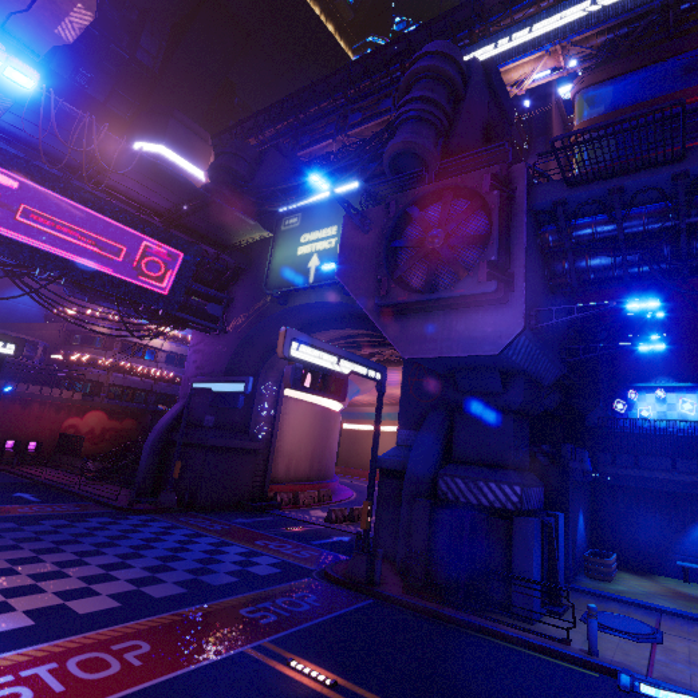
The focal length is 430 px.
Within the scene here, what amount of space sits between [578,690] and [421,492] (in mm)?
7625

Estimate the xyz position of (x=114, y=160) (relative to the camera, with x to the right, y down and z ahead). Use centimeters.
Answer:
(-968, -789, 1822)

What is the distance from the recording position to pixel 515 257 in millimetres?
12417

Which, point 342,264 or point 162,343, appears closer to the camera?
point 342,264

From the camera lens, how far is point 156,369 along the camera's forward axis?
48.3 meters

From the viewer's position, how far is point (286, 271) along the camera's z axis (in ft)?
84.7

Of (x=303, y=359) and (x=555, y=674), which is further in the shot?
(x=303, y=359)

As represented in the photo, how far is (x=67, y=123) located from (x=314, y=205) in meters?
12.2

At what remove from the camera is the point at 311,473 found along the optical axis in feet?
119

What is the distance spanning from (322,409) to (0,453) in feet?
88.4

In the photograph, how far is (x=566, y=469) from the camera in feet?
54.6

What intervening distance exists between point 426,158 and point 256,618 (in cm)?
1811

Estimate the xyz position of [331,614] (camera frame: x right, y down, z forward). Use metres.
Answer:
(-0.42, 7.11, 11.83)

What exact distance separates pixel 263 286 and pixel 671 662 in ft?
78.3

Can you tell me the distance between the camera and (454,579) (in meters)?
13.3

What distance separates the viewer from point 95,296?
2463 centimetres

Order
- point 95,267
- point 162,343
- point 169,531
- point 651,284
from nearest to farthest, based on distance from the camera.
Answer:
point 651,284
point 169,531
point 95,267
point 162,343

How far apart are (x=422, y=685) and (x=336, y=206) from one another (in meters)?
21.9

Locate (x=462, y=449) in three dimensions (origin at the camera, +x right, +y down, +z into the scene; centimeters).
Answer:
(406, 352, 1502)

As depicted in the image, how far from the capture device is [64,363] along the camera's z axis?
44.3 meters

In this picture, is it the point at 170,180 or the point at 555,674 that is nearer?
the point at 555,674

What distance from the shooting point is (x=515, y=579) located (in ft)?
38.1

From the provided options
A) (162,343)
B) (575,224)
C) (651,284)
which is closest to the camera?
(575,224)
